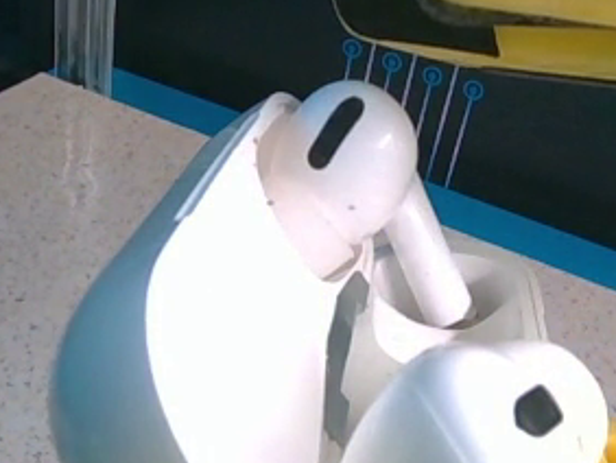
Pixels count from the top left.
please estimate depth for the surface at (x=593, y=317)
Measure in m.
0.608 m
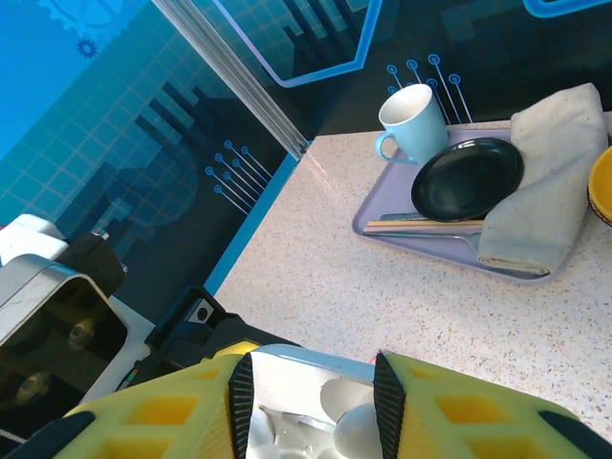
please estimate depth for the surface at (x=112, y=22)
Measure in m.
0.643 m
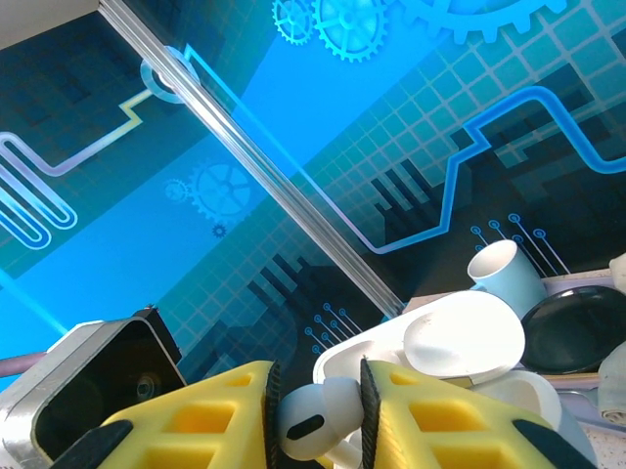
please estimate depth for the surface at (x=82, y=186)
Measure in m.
0.719 m
